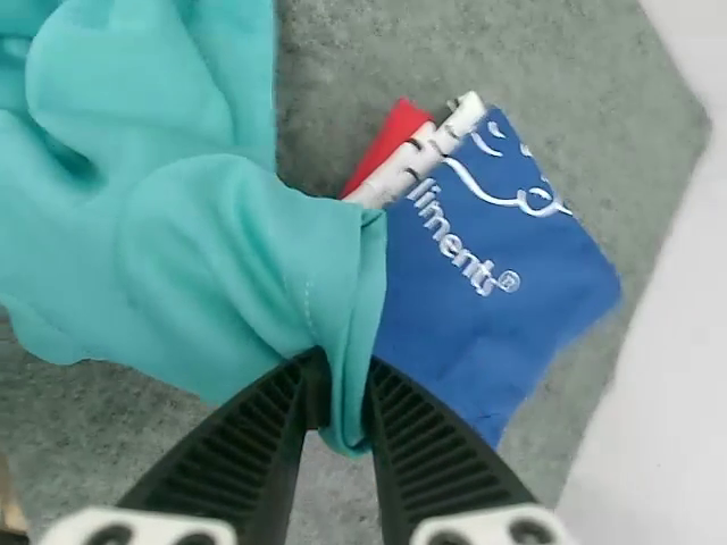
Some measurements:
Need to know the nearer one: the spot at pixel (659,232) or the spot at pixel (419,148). The spot at pixel (419,148).
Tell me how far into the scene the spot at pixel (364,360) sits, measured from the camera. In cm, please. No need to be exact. ~13 centimetres.
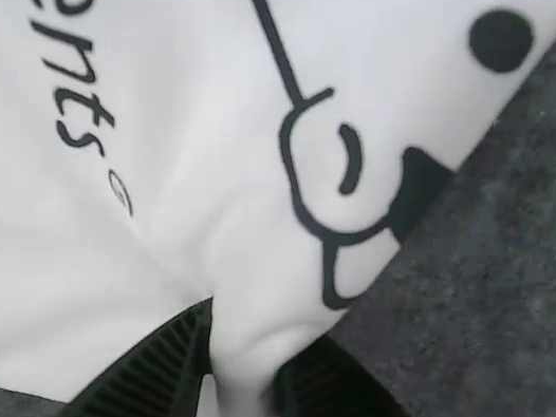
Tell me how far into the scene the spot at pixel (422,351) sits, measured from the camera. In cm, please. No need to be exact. ~17 centimetres.
